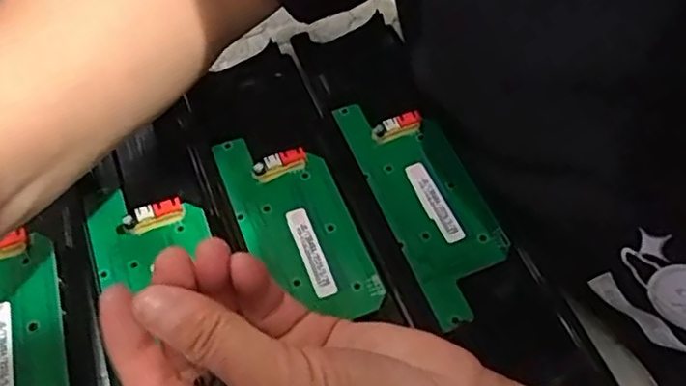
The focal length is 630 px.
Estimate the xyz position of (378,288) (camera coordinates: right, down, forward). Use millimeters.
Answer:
(17, 45, 299)

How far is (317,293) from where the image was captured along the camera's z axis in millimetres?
296

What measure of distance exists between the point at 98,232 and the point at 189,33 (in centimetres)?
10.6

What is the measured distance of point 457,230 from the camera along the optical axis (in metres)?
0.317

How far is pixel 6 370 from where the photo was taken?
0.270m

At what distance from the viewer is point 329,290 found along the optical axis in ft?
0.975

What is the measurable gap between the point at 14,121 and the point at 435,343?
0.503ft

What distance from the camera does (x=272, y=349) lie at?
0.189m

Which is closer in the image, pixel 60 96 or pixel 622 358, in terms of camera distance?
pixel 60 96

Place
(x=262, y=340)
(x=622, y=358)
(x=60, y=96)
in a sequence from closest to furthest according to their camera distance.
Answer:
(x=262, y=340)
(x=60, y=96)
(x=622, y=358)

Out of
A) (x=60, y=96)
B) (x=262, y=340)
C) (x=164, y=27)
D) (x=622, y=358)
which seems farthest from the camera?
(x=622, y=358)

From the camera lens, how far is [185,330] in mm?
193

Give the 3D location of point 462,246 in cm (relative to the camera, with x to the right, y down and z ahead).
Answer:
(5.9, 2.7, 31.3)

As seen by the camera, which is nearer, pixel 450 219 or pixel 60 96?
pixel 60 96

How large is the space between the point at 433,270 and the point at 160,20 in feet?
0.550

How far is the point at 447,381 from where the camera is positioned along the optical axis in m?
0.197

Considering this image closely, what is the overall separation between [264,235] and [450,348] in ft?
0.424

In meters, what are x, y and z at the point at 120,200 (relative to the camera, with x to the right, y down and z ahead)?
(-0.112, 0.004, 0.317)

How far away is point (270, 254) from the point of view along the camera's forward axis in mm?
307

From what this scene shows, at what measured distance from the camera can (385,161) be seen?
340 millimetres

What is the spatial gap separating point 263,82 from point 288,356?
8.72 inches

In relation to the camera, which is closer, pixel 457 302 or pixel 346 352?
pixel 346 352

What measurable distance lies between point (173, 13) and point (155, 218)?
0.100m
